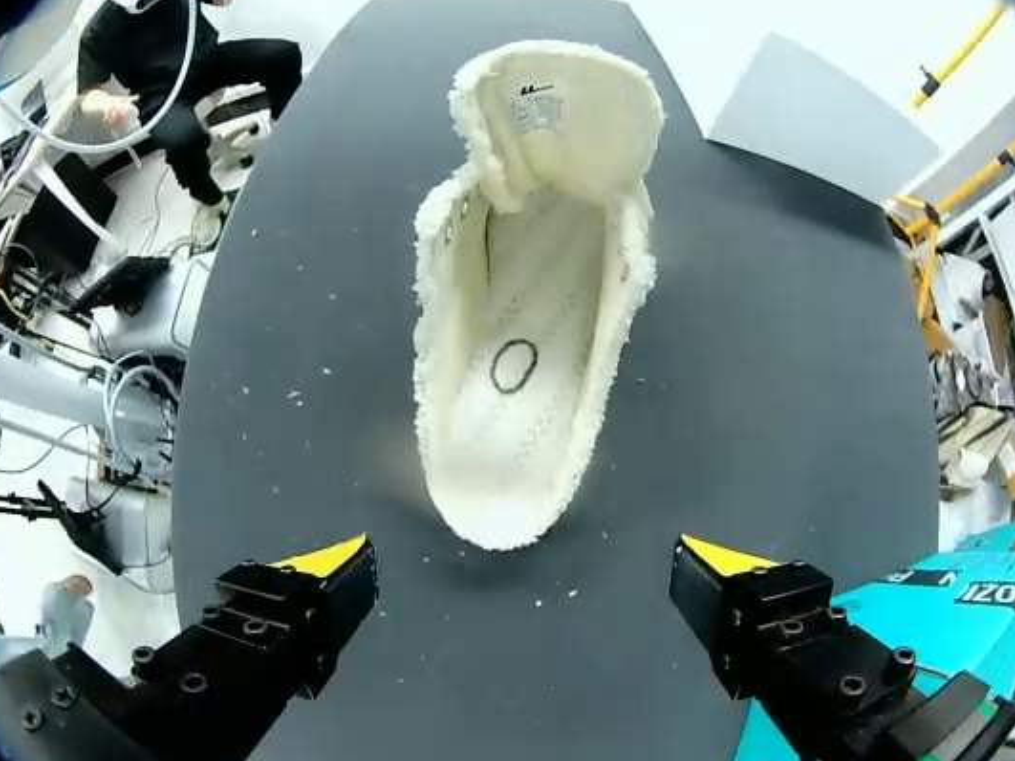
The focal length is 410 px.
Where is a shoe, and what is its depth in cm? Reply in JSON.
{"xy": [526, 333], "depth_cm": 22.1}
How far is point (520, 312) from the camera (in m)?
0.223
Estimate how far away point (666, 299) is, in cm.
24.5
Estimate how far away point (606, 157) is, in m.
0.151
